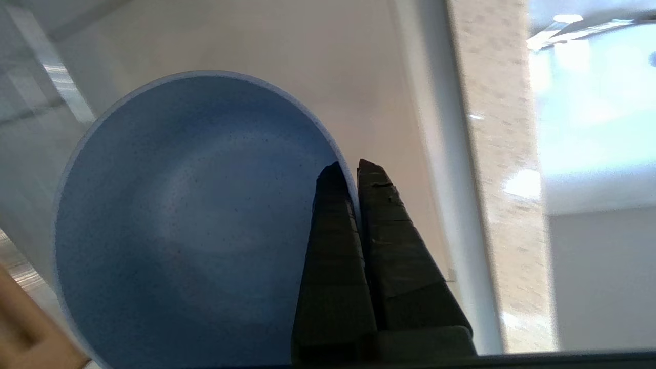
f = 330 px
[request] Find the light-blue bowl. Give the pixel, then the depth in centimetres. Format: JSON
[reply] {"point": [189, 220], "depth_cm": 15.9}
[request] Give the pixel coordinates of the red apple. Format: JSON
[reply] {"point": null}
